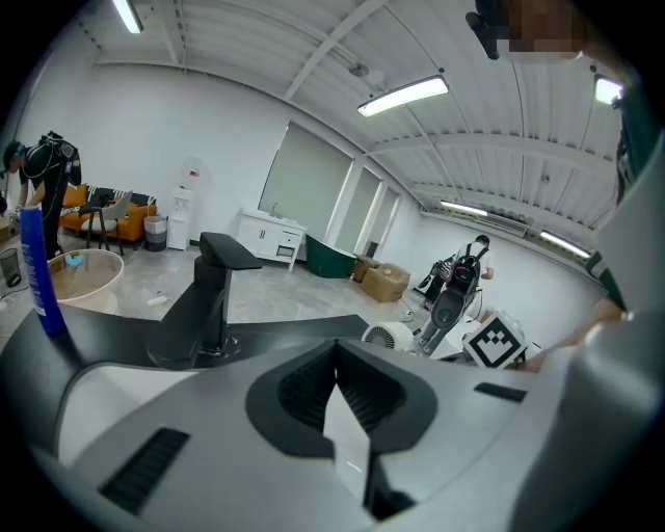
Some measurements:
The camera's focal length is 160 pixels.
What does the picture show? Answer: It shows a wide-angle view from a gripper of a bright white room with people wearing backpack-like gear, some furniture and cardboard boxes.
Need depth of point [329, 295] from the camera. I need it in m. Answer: 2.3
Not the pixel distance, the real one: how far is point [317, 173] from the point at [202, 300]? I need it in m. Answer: 3.1
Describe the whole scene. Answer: A fisheye view shows a large white room with a ribbed ceiling, bright light fixtures and a grey floor. Two people wearing gear on their backs stand on opposite sides, and part of another person shows at the right edge. An orange sofa, a white cabinet, a green tub and cardboard boxes are along the walls, with grey and black gripper parts in the foreground.
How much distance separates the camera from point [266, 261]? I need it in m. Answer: 2.6
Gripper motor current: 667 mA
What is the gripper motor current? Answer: The gripper motor current is 667 mA.
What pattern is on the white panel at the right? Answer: A black and white square marker
